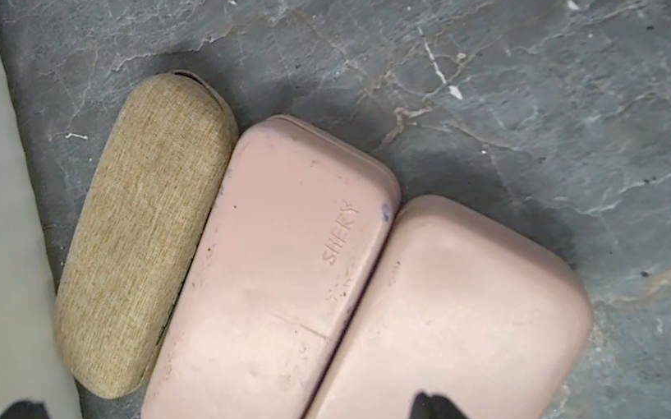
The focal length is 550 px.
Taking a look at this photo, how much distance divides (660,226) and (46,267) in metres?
0.284

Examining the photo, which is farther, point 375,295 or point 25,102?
point 25,102

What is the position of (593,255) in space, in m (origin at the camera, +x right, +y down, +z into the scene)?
(0.093, 0.013, 0.232)

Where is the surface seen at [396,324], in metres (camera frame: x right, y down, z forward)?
(0.020, 0.039, 0.226)

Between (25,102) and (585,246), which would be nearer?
(585,246)

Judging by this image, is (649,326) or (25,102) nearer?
(649,326)

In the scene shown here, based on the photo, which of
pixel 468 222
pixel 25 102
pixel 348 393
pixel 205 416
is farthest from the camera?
pixel 25 102

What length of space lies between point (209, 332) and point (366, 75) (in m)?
0.126

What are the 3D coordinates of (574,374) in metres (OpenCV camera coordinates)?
(0.088, 0.056, 0.246)

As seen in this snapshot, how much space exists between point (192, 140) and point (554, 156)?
0.142 m

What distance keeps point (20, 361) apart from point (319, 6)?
215 mm

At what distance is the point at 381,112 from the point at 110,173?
127 millimetres

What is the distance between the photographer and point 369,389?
0.773 feet

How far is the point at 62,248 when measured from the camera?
0.304 metres

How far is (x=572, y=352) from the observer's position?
21.6cm

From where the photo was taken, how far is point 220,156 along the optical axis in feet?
0.761

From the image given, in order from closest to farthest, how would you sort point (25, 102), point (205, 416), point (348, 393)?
point (348, 393)
point (205, 416)
point (25, 102)

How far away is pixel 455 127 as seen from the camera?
23.2cm

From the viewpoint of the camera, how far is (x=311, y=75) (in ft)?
0.789

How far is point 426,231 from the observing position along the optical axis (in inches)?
8.45

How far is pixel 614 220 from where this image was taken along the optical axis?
0.746 feet

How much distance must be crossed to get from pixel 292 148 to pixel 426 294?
7.0 centimetres

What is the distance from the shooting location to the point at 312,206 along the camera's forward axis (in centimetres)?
22.5
